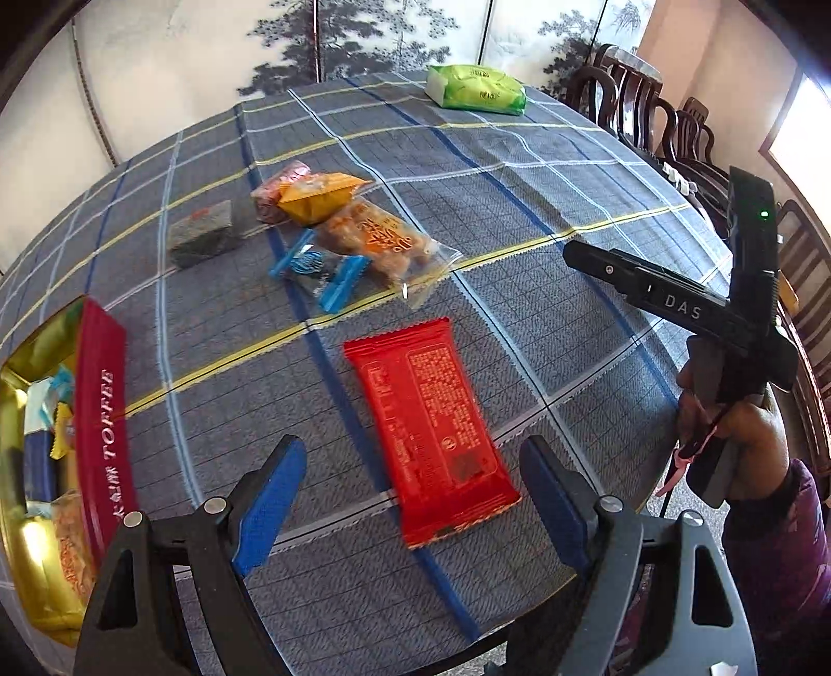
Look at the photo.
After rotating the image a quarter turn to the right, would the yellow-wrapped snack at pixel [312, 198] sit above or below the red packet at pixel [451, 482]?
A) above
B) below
A)

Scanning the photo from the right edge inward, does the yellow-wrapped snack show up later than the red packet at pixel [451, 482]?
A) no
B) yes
B)

